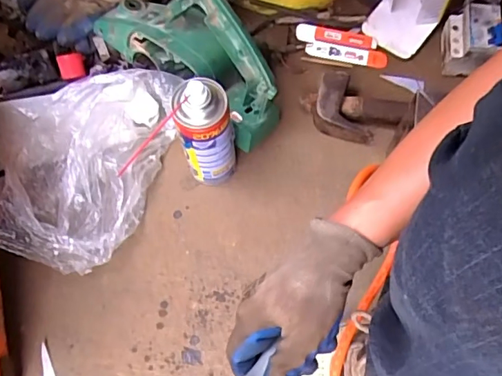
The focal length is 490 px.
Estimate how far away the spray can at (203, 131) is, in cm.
59.8
